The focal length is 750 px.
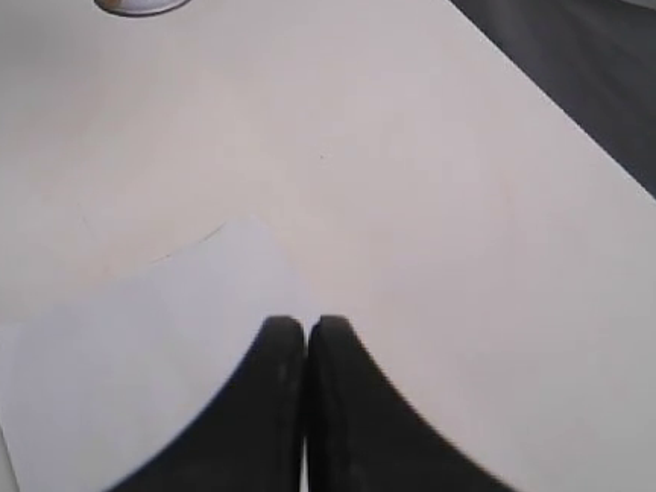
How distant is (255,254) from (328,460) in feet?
1.636

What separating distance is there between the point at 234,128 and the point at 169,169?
7.0 centimetres

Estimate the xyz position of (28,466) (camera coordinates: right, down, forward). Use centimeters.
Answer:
(-19.5, 14.3, 49.2)

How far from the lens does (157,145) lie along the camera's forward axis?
643 millimetres

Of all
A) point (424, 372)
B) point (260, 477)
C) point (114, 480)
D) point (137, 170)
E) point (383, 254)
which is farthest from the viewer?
point (137, 170)

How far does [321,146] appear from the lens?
2.098 ft

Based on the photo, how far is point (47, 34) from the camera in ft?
2.380

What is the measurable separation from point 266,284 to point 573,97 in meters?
0.665

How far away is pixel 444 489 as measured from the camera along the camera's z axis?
7.1 cm

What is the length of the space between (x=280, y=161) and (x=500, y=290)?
209 millimetres

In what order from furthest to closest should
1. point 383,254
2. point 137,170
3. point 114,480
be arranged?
1. point 137,170
2. point 383,254
3. point 114,480

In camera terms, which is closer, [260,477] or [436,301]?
[260,477]

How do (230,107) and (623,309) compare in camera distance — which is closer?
(623,309)

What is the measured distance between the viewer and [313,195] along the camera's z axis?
24.06 inches

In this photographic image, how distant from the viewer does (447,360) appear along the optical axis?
0.531 meters

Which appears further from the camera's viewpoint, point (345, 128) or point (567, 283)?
point (345, 128)

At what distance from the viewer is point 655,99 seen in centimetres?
92.2

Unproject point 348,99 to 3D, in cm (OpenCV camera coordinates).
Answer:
(1.9, -13.2, 66.9)

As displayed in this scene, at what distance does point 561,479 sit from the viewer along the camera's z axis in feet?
1.603

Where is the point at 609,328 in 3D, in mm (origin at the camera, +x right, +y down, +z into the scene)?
(197, 57, 541)

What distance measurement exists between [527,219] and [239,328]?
239 millimetres

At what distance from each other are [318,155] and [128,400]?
9.95 inches

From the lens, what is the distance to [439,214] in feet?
1.958
